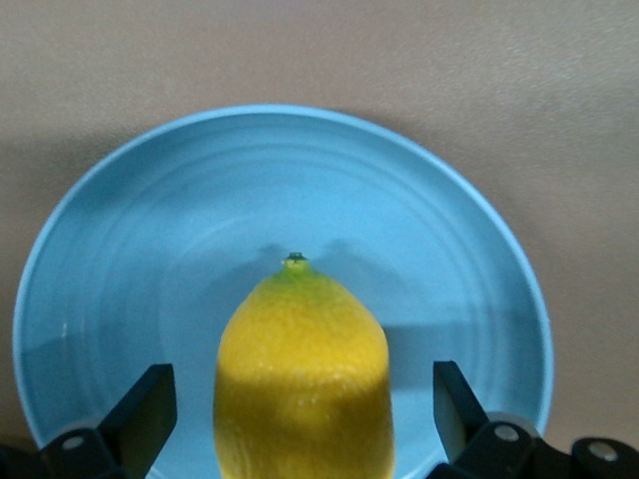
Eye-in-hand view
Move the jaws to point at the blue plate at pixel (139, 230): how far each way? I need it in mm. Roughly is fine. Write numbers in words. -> left sixty-two millimetres, then up fifty-one millimetres
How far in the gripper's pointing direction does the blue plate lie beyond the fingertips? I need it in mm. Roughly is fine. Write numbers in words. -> seven millimetres
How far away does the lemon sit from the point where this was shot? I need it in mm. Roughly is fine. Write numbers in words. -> one hundred twenty-one millimetres
